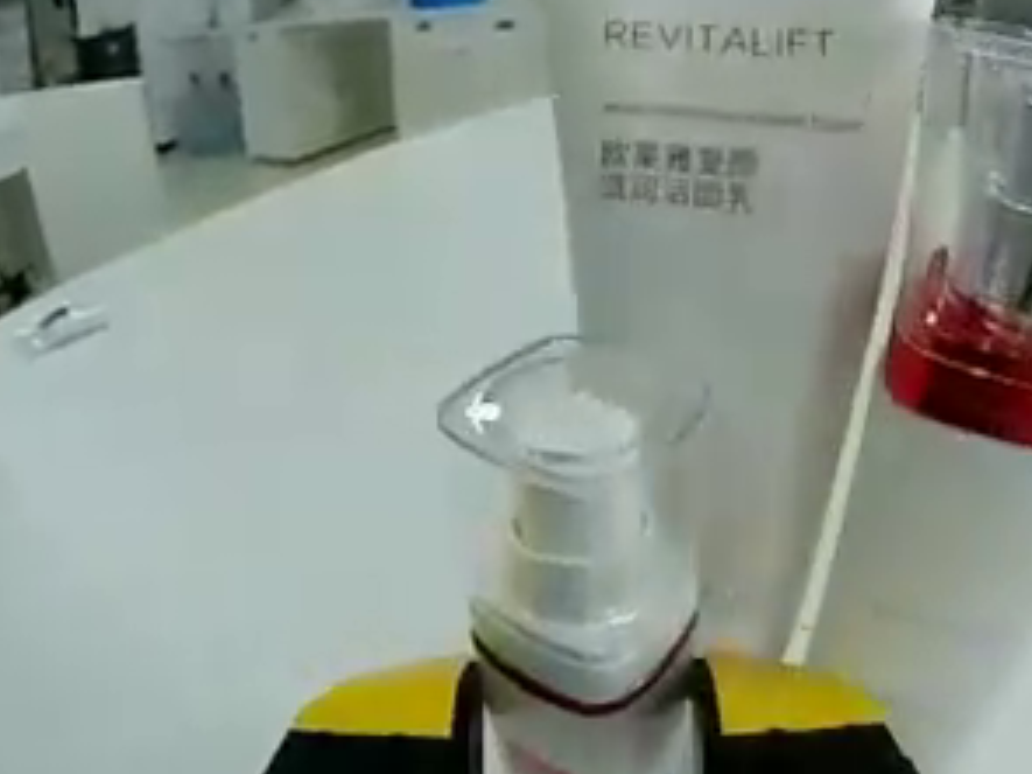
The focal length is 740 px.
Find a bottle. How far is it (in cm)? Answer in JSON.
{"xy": [589, 597], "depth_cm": 9.0}
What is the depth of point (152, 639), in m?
0.187
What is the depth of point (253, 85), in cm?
333.5
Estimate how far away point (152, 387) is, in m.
0.317
